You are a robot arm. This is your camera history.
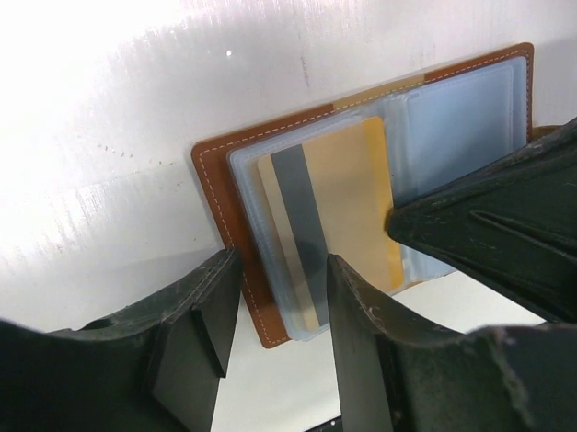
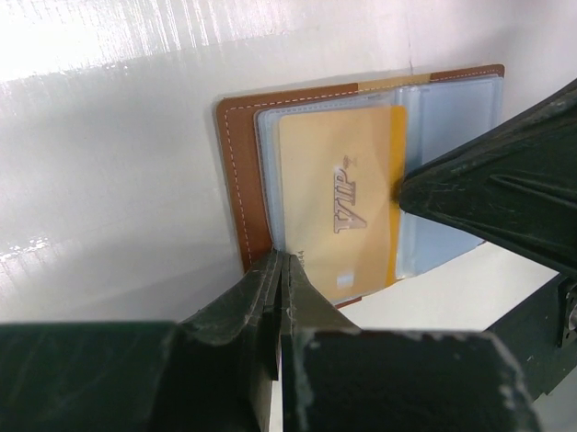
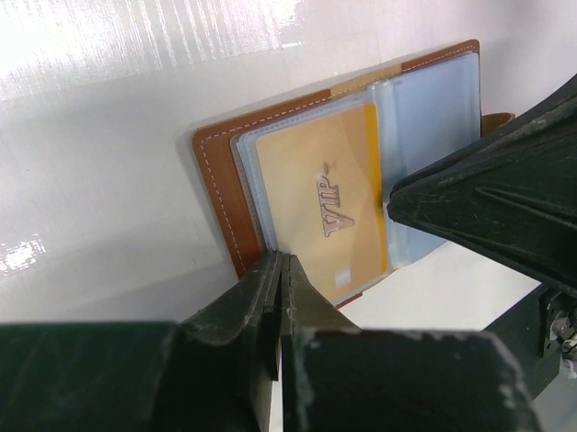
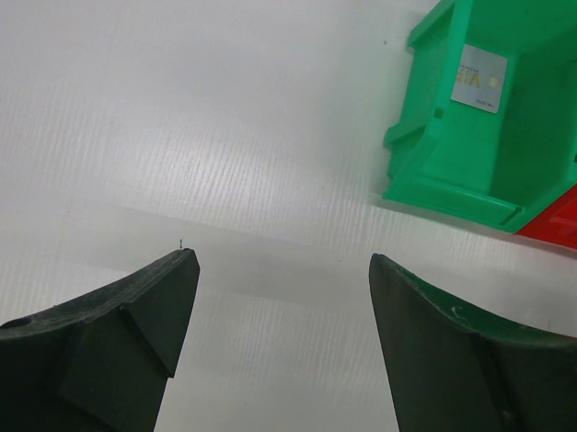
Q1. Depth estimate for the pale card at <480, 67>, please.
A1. Roughly 324 mm

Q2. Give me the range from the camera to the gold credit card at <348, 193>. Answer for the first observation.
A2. Roughly 152 mm

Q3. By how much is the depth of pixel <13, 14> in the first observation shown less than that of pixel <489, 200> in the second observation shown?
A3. 28 mm

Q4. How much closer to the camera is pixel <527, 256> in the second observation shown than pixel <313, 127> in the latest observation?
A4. 166 mm

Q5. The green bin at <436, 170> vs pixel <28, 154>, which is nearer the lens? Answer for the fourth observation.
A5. Pixel <28, 154>

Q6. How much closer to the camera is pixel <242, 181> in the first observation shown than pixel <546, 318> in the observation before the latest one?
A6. 163 mm

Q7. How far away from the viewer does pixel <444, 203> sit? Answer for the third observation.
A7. Roughly 143 mm

